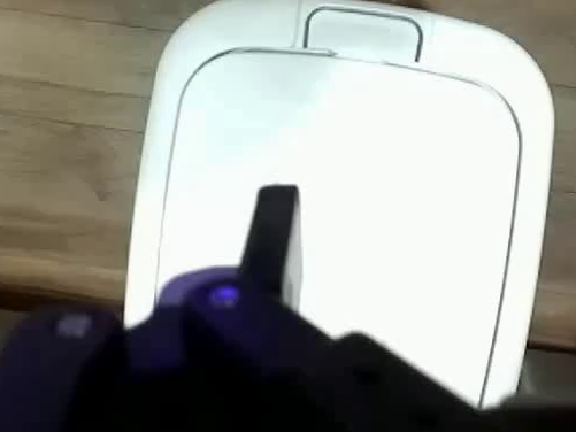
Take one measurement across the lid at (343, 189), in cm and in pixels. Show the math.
Real size: about 31.3 cm
Edges: (140, 153), (545, 225)
Size in the image = sqrt((545 - 140)^2 + (225 - 153)^2) = 411 px
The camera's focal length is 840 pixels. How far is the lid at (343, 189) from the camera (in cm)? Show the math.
Depth = focal length * real size / size in the image = 840 * 31.3 / 411 = 64.0 cm
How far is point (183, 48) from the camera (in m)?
0.633
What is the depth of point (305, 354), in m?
0.097
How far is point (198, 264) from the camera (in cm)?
64.2
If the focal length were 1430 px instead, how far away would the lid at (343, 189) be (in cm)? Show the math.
Depth = focal length * real size / size in the image = 1430 * 31.3 / 411 = 108.9 cm
